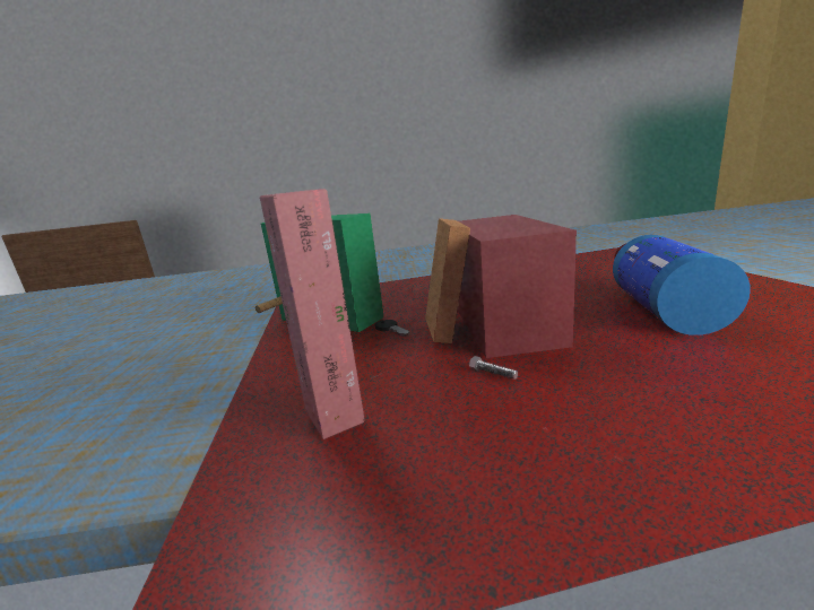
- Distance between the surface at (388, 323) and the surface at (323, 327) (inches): 7.0 inches
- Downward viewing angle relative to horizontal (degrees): 18°
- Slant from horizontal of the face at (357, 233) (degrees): 90°
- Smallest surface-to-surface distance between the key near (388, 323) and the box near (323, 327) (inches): 4.2 inches
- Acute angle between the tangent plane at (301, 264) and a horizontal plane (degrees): 90°
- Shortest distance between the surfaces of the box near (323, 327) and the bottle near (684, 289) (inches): 9.2 inches
